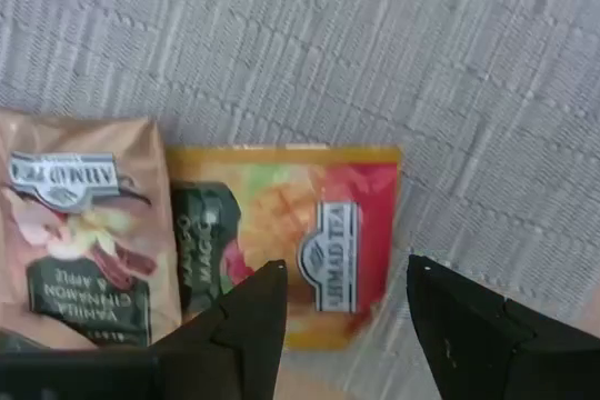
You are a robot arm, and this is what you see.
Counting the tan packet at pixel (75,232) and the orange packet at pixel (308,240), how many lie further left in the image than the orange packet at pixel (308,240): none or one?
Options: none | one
one
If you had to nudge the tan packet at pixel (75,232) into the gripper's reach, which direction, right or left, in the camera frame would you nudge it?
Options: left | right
right
